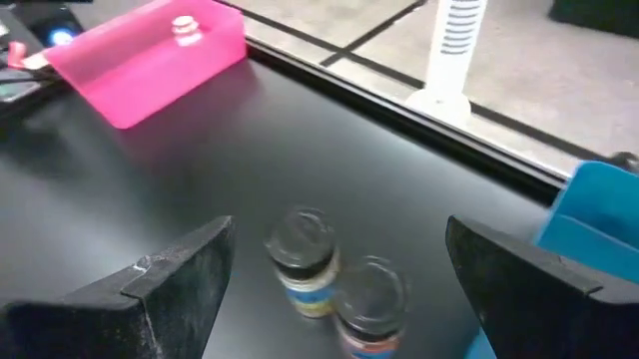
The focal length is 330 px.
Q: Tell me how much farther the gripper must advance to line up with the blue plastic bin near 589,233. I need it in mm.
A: Looks like 161 millimeters.
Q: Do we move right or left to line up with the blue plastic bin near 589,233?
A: The blue plastic bin near 589,233? right.
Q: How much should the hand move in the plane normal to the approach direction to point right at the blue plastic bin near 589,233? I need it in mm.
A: It's 236 millimeters right and 94 millimeters down in the gripper's frame.
